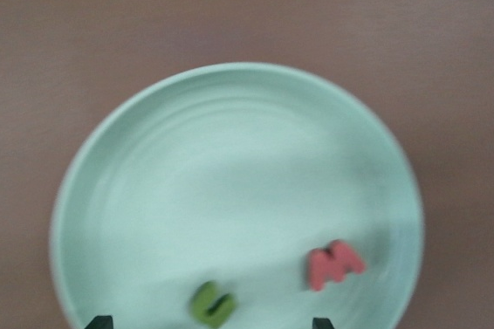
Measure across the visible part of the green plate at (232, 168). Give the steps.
True span ≈ 19.8 cm
Edges: (51, 236), (421, 236)
Apparent span = 421 − 51 = 370 px
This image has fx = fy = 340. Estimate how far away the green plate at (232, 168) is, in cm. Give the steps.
Depth = focal length × true span ÷ apparent span = 340 × 19.8 ÷ 370 = 18.2 cm
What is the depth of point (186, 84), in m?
0.17
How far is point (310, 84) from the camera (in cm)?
16.6
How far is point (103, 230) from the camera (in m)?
0.19
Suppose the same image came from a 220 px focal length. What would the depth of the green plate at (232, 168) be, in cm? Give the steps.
Depth = focal length × true span ÷ apparent span = 220 × 19.8 ÷ 370 = 11.8 cm
